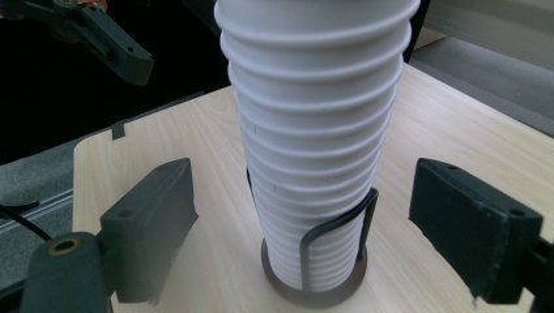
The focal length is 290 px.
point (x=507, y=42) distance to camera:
125.3 cm
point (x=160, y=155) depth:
43.8 cm
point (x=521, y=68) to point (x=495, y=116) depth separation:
116.4 cm
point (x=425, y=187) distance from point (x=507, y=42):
160.9 cm
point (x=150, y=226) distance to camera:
6.6 cm
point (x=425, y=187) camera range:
8.7 cm
